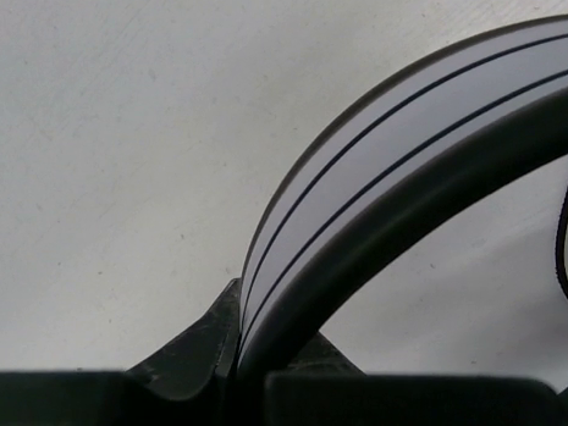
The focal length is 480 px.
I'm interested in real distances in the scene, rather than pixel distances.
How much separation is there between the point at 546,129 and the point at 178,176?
1.018ft

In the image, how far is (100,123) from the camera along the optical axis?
1.224 ft

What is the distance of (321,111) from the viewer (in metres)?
0.303

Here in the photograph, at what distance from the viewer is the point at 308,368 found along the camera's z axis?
0.261 ft

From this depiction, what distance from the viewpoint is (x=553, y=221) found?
0.858 ft

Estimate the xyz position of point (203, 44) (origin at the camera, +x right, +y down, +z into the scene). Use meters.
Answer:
(-0.054, -0.113, 0.327)

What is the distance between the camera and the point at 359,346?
32.0cm

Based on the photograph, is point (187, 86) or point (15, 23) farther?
point (15, 23)

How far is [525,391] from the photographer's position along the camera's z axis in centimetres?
3.5

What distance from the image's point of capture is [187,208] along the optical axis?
1.167 feet

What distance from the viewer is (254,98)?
12.56 inches

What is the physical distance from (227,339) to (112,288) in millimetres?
335

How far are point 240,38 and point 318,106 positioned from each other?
0.228 feet

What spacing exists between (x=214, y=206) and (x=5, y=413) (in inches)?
12.43

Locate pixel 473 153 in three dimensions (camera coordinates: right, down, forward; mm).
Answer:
(27, -8, 68)

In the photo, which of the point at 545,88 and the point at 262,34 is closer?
the point at 545,88

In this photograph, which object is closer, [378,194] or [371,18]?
[378,194]

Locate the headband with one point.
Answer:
[413, 123]
